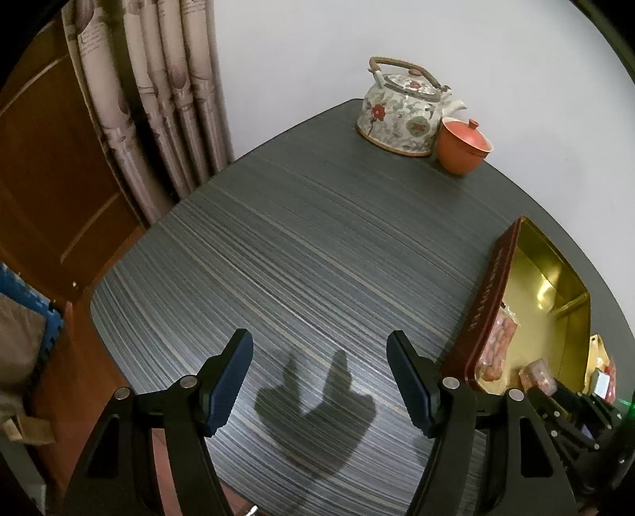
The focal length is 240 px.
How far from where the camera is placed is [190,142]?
689 mm

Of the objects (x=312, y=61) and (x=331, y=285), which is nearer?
(x=331, y=285)

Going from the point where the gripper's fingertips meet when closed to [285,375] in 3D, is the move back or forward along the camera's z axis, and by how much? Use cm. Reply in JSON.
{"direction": "forward", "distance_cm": 4.2}

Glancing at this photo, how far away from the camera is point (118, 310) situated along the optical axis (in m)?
0.178

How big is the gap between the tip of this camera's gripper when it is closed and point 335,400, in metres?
0.074

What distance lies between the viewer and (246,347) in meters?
0.104

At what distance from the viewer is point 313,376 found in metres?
0.174

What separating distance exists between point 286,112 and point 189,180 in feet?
1.516

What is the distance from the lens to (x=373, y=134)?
0.321 metres

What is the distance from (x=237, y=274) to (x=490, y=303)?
9.06 inches

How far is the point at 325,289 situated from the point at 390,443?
0.143 meters

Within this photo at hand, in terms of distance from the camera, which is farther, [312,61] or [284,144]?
[312,61]

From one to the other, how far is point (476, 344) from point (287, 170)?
0.275 meters

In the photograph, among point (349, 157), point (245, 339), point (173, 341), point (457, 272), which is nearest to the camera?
point (245, 339)

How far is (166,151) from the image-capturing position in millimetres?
614

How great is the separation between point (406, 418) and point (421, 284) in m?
0.124

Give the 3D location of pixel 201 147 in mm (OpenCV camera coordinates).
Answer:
(-427, -449, 741)

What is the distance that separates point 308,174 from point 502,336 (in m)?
0.280

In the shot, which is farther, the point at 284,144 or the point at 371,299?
the point at 284,144

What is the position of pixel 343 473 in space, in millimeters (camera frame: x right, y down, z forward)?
(20, 153, 136)

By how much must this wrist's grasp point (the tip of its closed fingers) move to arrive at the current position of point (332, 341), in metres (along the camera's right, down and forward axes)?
(0.012, 0.023, 0.058)

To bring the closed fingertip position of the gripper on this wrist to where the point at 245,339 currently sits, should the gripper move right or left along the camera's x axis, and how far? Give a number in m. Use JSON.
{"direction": "left", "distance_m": 0.032}

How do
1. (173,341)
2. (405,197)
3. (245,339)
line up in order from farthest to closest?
(405,197)
(173,341)
(245,339)

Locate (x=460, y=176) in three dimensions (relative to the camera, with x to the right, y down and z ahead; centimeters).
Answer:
(22.9, -15.0, 32.2)

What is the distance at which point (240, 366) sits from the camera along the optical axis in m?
0.094

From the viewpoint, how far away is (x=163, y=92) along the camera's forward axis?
0.472 metres

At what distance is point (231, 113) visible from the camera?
0.691 m
